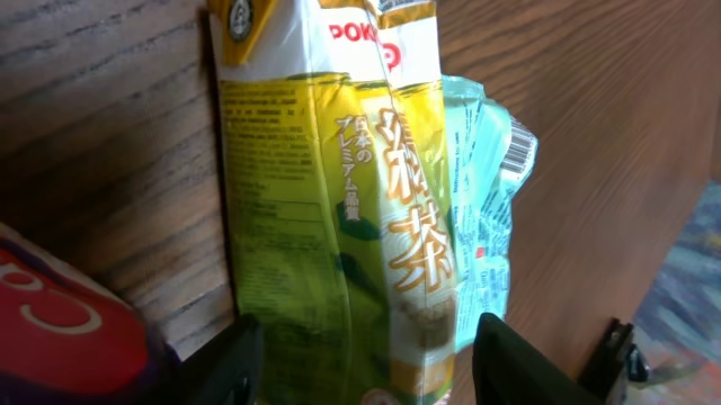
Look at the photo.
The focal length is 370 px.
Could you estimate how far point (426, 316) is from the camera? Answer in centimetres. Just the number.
9.0
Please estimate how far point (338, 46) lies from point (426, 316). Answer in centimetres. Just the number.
6.5
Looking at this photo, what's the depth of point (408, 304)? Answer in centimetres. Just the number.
8.9
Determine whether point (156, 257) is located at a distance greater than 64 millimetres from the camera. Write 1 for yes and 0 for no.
1
